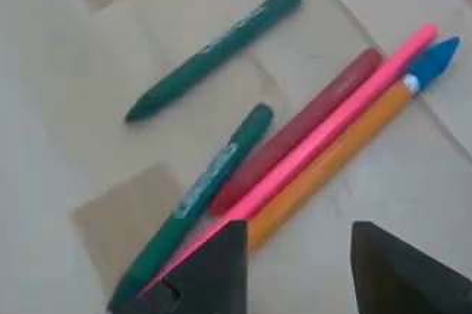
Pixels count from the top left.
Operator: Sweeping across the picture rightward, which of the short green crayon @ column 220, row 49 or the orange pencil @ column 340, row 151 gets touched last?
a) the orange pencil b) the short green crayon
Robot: a
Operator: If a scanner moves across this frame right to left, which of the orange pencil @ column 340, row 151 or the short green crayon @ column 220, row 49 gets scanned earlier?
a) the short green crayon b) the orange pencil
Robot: b
